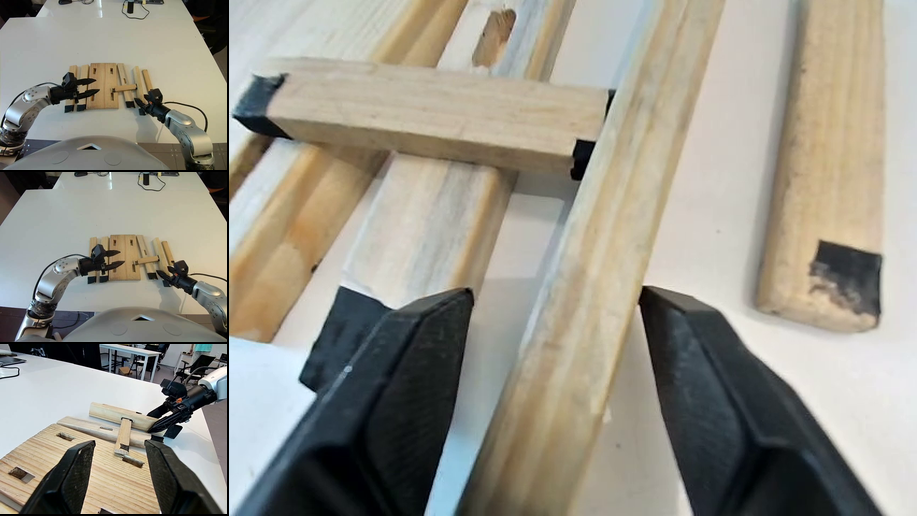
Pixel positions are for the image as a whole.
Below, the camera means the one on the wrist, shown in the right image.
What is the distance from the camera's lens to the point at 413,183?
111mm

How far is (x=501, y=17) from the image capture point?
0.134 metres

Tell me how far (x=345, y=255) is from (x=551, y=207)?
8.2cm

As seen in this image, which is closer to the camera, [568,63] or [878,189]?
[878,189]

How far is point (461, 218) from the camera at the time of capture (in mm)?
105

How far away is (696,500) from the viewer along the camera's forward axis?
2.62 inches

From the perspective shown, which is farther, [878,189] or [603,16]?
[603,16]

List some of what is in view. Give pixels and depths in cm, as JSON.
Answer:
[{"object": "outer leg", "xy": [605, 246], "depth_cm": 8.6}, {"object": "crossbar", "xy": [433, 107], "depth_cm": 10.6}]

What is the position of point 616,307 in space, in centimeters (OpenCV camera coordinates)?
(1.2, 0.8, 8.1)

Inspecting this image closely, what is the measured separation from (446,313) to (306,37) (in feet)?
0.476

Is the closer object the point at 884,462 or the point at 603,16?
the point at 884,462

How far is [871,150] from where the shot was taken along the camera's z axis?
101 mm

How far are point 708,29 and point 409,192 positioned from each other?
0.111 meters

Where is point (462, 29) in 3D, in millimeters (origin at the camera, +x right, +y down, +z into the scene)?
(-44, -101, 134)

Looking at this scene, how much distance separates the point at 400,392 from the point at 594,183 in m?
0.069

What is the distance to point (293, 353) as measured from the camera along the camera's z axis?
0.115 meters

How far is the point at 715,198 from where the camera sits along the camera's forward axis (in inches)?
4.55

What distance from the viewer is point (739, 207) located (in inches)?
4.46
